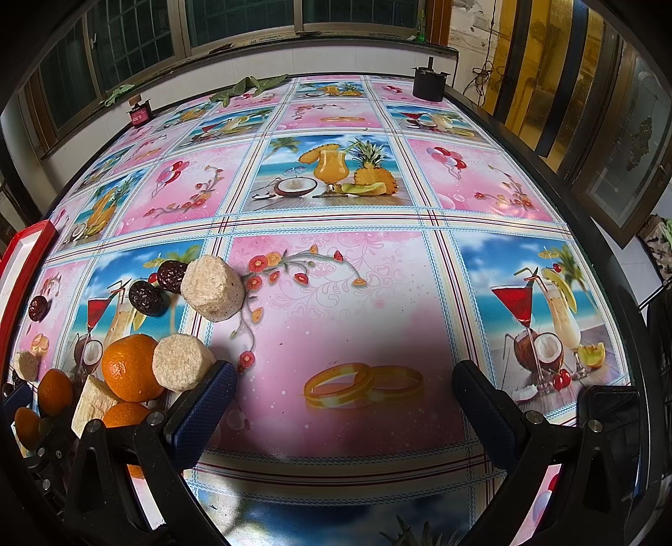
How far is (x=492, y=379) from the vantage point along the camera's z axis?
0.11 metres

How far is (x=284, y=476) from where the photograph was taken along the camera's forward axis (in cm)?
8.7

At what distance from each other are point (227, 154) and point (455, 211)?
23.1cm

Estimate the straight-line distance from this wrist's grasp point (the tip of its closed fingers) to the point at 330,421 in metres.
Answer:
0.04

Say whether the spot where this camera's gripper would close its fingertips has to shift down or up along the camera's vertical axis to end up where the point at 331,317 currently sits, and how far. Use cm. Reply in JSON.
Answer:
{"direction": "up", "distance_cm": 2.2}

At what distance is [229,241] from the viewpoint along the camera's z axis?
0.521ft

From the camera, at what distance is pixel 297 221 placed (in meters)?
0.17

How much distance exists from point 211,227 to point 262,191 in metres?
0.05

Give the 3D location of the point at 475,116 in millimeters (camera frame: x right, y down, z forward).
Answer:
(220, -285, 317)

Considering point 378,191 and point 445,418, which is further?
point 378,191

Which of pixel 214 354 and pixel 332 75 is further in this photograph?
pixel 332 75

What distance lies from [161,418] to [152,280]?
0.389ft

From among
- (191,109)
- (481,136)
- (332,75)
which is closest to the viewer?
(481,136)

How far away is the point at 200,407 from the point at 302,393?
4.7 centimetres

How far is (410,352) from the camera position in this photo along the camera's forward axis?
119mm

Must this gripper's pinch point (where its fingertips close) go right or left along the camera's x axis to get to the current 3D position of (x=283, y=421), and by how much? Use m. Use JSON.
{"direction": "left", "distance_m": 0.027}

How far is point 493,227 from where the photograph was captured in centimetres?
16.9

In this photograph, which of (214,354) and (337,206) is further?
(337,206)

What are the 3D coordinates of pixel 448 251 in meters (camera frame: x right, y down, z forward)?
(0.068, -0.024, 0.154)

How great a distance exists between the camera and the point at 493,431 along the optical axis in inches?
2.61

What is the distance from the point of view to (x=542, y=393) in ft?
0.33

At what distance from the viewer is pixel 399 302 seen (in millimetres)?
134

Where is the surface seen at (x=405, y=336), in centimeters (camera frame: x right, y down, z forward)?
(3.1, 2.4, 12.4)

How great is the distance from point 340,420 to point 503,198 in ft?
0.72

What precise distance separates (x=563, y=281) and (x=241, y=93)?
0.60 metres

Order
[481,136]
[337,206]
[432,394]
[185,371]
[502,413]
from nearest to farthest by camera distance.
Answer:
[502,413]
[185,371]
[432,394]
[337,206]
[481,136]

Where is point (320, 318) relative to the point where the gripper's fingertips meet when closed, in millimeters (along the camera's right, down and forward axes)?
(-12, -22, 1)
